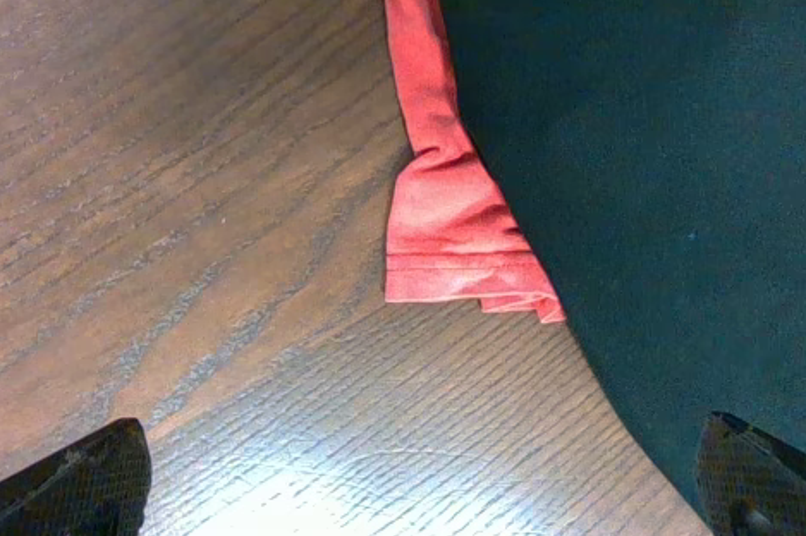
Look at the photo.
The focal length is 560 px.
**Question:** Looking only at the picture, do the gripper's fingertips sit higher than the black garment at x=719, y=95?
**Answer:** No.

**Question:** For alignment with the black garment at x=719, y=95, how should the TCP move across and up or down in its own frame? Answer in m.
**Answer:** Move the gripper 0.129 meters right and 0.036 meters up.

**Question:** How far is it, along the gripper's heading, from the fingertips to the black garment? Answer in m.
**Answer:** About 0.176 meters.

